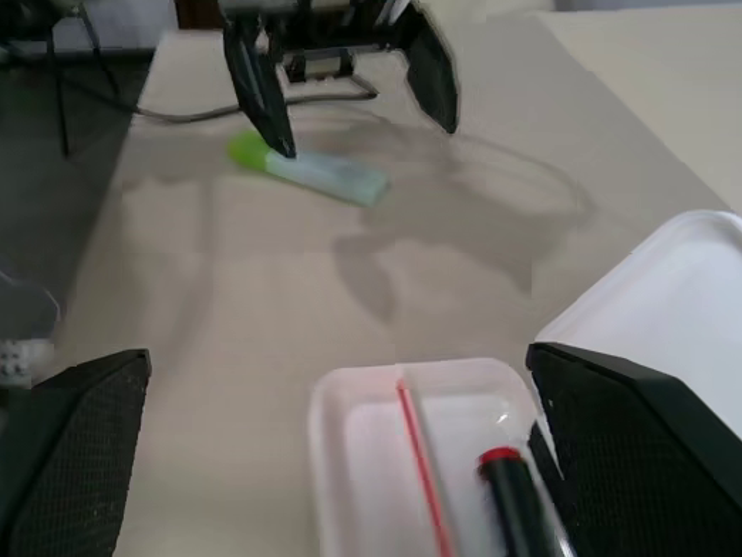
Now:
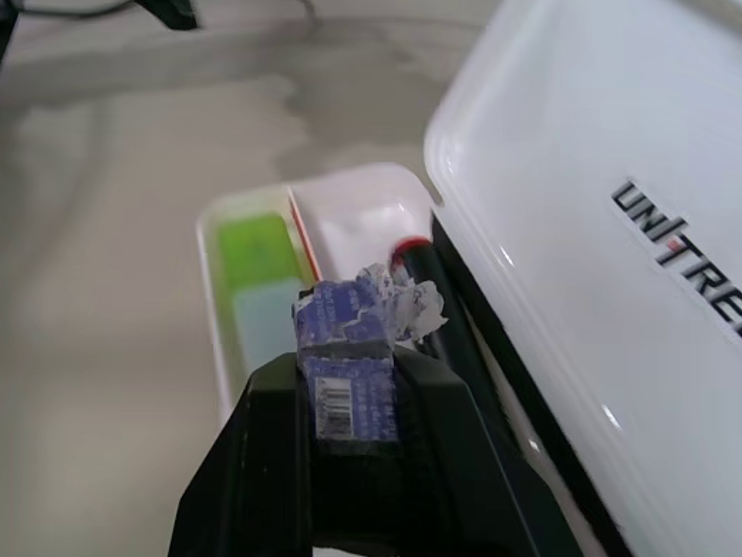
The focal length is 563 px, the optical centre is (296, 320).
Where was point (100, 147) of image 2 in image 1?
[211, 271]
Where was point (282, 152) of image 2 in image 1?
[383, 308]
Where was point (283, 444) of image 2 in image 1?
on the gripper
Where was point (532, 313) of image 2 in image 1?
out of view
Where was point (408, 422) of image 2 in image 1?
on the gripper
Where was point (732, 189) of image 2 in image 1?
out of view
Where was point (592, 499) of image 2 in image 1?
out of view
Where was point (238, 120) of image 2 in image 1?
[342, 264]
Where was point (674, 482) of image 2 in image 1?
out of view
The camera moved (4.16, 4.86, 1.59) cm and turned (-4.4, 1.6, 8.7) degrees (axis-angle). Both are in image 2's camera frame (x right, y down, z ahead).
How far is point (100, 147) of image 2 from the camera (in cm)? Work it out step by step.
In image 1: (211, 271)
Lens distortion: small
Corrected for the turn = (211, 271) rotated by (4.4, -1.6, -8.7) degrees = (184, 242)
Parallax in y = 242 - 147 = 95 px
Pixels from centre = 242 - 320 = -78 px
Depth = (focal length * move down - pixels from centre * move ahead) / parallax = (563 * 4.86 - (-78) * 1.59) / 95 = (2736.18 - (-124.02)) / 95 = 2860.2 / 95 = 30.1 cm
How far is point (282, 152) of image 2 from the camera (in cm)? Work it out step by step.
In image 1: (383, 308)
Lens distortion: small
Corrected for the turn = (383, 308) rotated by (4.4, -1.6, -8.7) degrees = (361, 253)
Parallax in y = 253 - 152 = 101 px
Pixels from centre = 253 - 320 = -67 px
Depth = (focal length * move down - pixels from centre * move ahead) / parallax = (563 * 4.86 - (-67) * 1.59) / 101 = (2736.18 - (-106.53)) / 101 = 2842.71 / 101 = 28.1 cm
